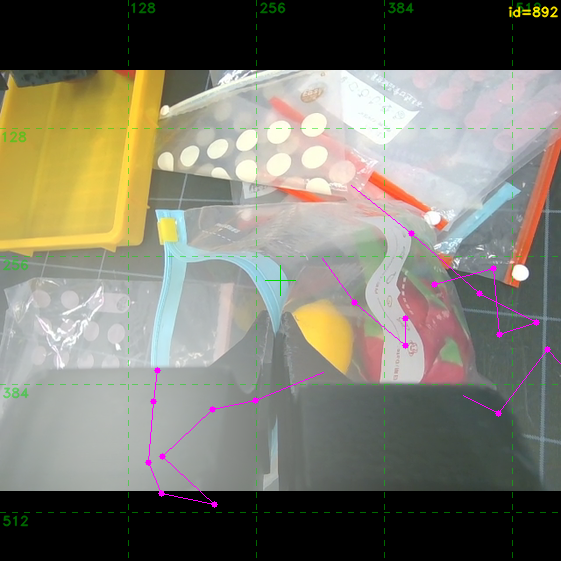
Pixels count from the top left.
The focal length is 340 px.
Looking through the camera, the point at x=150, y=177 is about 460 mm away.
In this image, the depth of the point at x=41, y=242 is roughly 431 mm.
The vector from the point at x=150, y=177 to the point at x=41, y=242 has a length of 160 mm.
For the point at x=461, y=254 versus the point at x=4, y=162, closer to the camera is the point at x=461, y=254.
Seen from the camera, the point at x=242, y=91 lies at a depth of 451 mm.
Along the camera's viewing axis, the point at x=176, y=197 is 460 mm out.
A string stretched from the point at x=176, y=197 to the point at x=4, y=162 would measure 267 mm.
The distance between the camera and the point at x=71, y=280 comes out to 469 mm.
